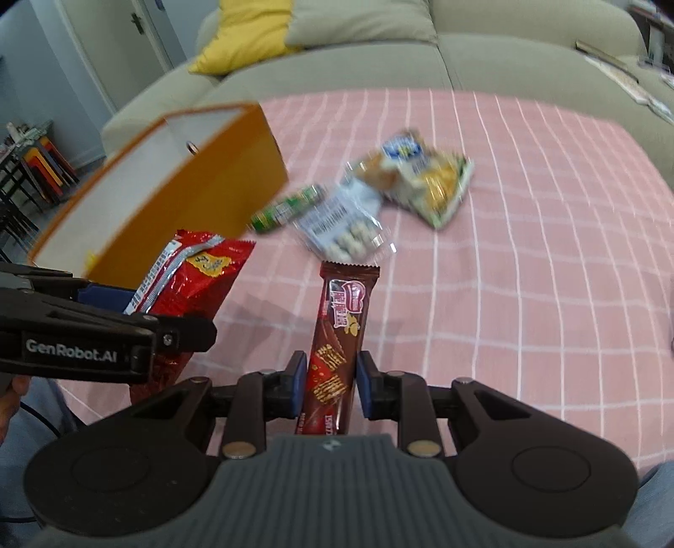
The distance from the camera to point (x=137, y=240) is 8.9 in.
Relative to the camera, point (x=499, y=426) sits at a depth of 2.4 in.
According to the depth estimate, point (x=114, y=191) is 13.9 in from the camera.
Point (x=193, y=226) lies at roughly 10.8 in from the camera.
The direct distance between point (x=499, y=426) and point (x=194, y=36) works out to 71.7 in.
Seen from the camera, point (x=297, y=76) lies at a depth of 24.7 in.
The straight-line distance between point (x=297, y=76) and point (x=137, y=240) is 24.2 in.
